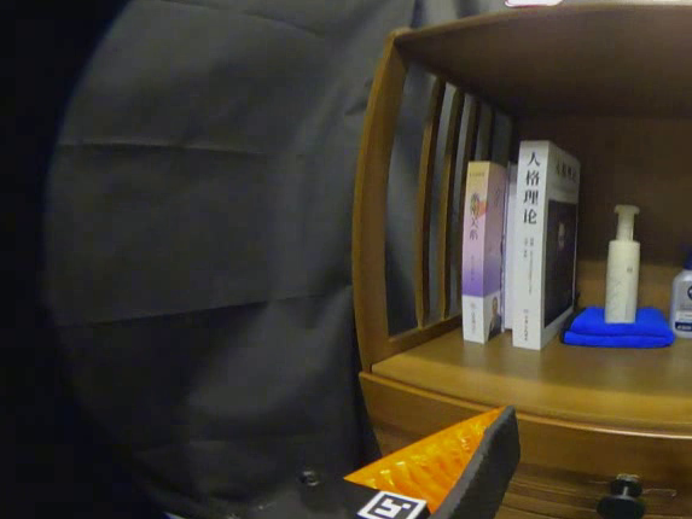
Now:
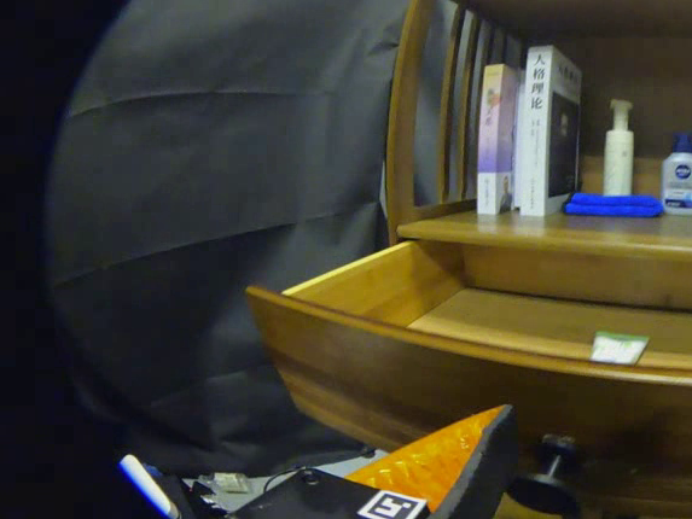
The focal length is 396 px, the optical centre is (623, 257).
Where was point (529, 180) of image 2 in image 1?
[523, 309]
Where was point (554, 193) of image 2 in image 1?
[551, 318]
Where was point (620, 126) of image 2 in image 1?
[624, 235]
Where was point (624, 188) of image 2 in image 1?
[629, 310]
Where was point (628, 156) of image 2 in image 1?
[634, 272]
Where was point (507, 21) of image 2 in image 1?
[495, 95]
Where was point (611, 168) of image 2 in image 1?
[615, 286]
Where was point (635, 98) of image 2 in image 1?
[641, 196]
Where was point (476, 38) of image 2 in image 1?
[458, 116]
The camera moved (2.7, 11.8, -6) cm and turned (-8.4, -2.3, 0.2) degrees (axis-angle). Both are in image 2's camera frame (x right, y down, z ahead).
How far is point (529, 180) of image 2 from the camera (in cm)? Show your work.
Same point in image 1: (523, 309)
Lens distortion: too large to triangulate
Estimated depth ≈ 50.7 cm
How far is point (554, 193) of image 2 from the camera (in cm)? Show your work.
Same point in image 1: (551, 318)
Lens distortion: too large to triangulate
Estimated depth ≈ 54.8 cm
